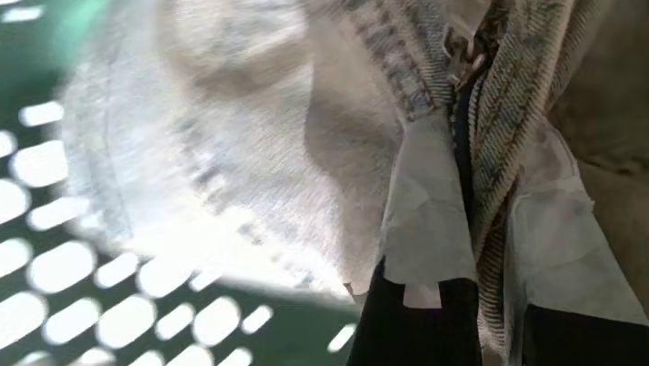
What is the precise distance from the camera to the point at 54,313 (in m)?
0.263

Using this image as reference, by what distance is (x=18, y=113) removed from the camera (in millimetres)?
279

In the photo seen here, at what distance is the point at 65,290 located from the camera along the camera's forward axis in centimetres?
26.9

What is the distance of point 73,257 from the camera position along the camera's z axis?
28.0 centimetres

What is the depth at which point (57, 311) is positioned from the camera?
0.264m
